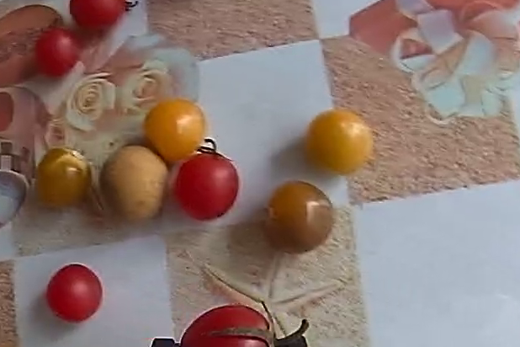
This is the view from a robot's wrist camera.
A grasp on the yellow tomato at (175, 123) requires a jaw opening of about 21 mm.
From where the picture was taken, the yellow tomato at (175, 123) is about 171 mm away.
